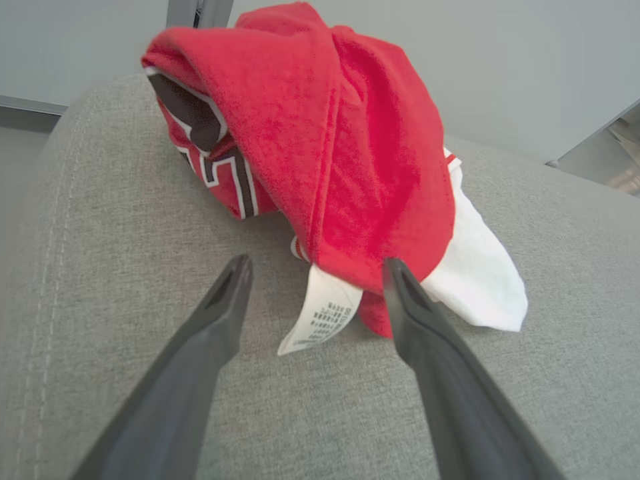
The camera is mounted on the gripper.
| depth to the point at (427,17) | 54.0 centimeters |
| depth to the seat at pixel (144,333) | 13.0 centimeters |
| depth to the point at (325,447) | 13.4 centimeters |
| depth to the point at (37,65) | 44.7 centimeters |
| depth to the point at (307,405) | 14.2 centimeters |
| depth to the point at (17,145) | 54.0 centimeters |
